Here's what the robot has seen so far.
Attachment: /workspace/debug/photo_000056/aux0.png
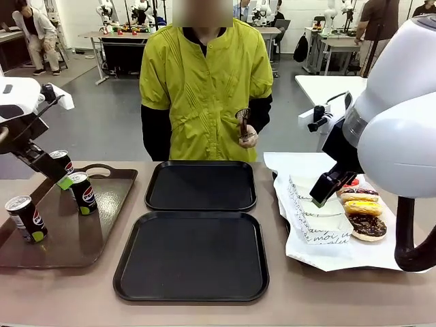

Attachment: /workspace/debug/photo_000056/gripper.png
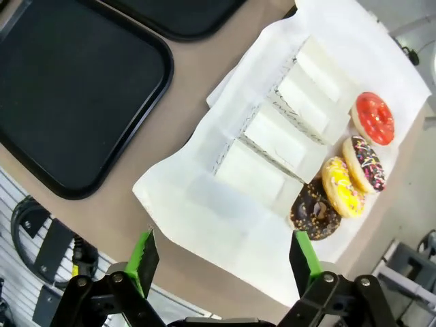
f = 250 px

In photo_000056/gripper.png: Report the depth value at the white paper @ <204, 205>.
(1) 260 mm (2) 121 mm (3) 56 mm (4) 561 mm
(1) 260 mm
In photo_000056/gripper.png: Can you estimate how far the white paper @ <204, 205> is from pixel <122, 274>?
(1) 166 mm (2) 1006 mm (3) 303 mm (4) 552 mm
(1) 166 mm
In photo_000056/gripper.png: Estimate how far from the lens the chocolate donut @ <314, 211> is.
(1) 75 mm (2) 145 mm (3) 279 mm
(3) 279 mm
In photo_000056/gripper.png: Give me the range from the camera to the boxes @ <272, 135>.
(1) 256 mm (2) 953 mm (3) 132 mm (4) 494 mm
(1) 256 mm
